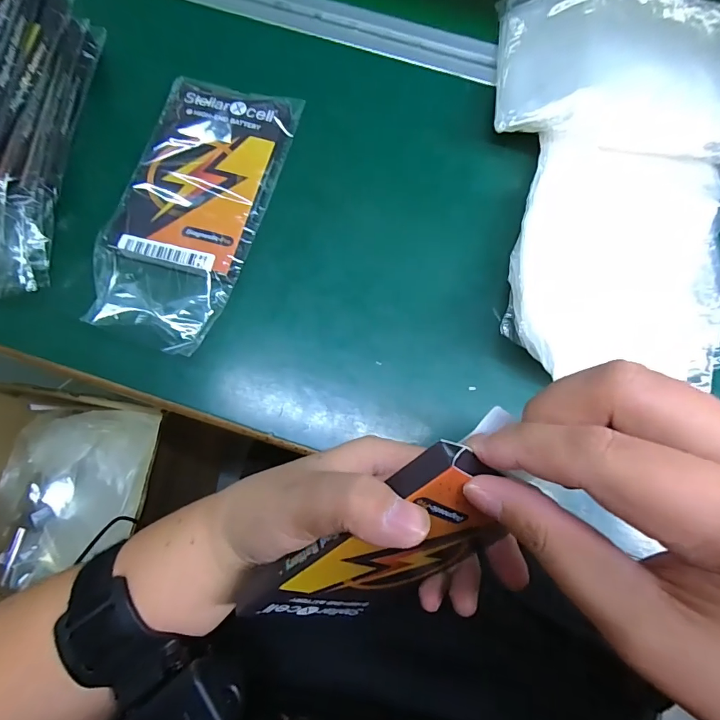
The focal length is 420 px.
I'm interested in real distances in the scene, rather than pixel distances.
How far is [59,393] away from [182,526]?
0.61 m

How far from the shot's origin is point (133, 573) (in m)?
0.20

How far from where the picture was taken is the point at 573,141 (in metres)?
0.28

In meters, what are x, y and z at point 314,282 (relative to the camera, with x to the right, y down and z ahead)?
(-0.030, -0.050, 0.272)

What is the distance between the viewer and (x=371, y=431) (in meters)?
0.25

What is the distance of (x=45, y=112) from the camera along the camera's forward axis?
268 millimetres

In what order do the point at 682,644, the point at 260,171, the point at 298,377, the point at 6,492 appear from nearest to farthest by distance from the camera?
the point at 682,644 < the point at 298,377 < the point at 260,171 < the point at 6,492

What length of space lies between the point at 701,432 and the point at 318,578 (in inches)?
6.05

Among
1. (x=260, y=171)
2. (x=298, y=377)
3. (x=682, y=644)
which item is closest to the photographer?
(x=682, y=644)

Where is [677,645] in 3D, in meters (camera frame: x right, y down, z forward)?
(0.079, 0.071, 0.103)

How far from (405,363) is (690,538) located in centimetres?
17.3

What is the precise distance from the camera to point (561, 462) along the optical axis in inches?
4.50

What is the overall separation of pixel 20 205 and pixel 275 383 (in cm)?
18.4

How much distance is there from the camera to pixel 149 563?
0.646 feet

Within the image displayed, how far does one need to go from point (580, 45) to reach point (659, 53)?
4.8 centimetres

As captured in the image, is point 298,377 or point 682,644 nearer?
point 682,644

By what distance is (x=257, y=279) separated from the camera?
26.2cm

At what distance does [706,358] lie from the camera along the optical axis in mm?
256

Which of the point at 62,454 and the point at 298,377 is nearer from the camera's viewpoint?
the point at 298,377

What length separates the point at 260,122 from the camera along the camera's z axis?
285 mm

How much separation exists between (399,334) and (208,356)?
11.6cm

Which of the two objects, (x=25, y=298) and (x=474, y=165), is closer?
(x=25, y=298)

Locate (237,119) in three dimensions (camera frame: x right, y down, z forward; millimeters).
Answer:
(-84, -165, 284)
